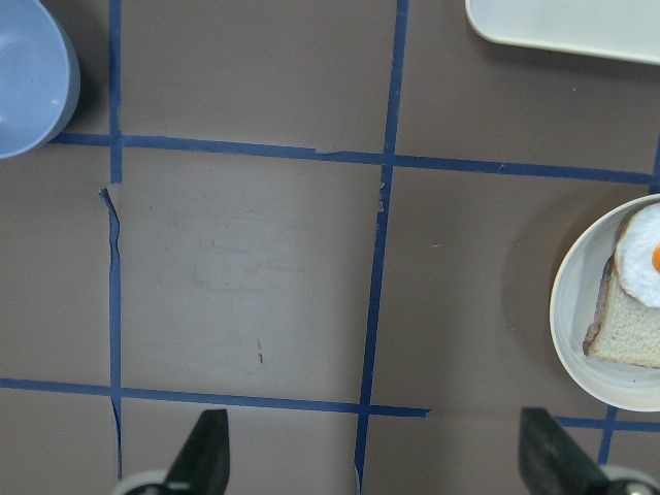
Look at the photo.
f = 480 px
**Looking at this frame, should the TCP go left to align with the plate at (x=569, y=331)? Return a boolean.**
false

**How far does the camera sit from the plate at (x=569, y=331) (metres)? Answer in a sentence.**
The depth is 0.439 m.

